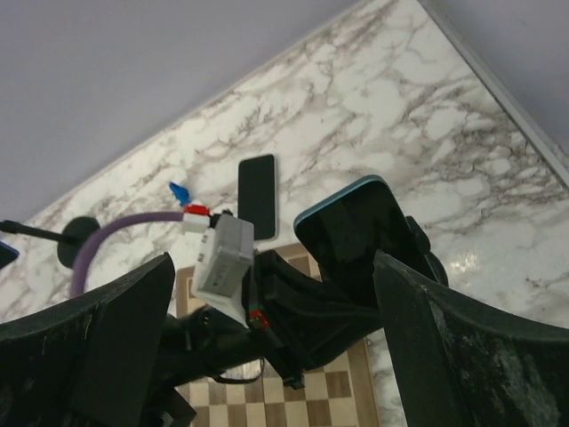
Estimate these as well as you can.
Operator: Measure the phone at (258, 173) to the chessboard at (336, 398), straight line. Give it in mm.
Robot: 352
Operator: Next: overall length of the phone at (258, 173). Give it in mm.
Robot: 140
